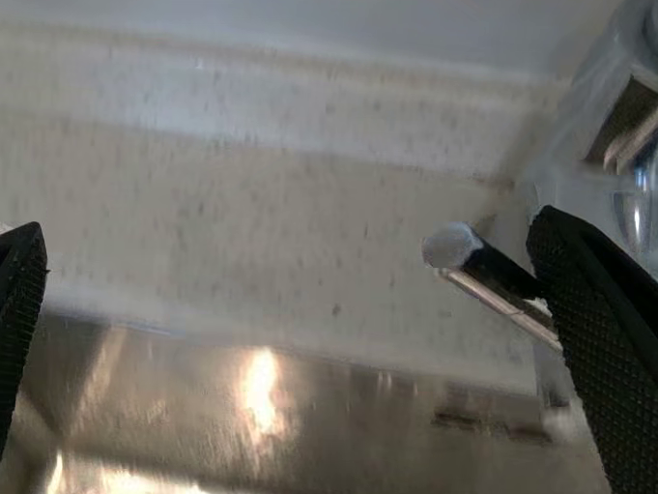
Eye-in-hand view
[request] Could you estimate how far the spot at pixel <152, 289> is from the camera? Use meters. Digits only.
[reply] 0.258
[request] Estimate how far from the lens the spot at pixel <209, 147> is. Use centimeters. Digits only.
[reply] 29.9
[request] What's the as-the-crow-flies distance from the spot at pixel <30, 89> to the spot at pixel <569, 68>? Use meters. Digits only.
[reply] 0.246
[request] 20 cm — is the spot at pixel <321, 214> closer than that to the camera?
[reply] Nope
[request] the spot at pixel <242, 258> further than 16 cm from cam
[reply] Yep
